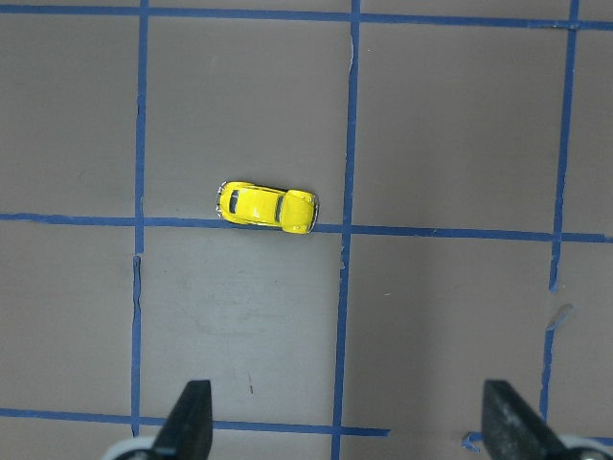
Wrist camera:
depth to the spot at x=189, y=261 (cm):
52.0
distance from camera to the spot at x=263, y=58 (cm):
50.7
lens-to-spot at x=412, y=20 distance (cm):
50.2
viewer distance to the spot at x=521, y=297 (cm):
51.4
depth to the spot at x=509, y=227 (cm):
51.0
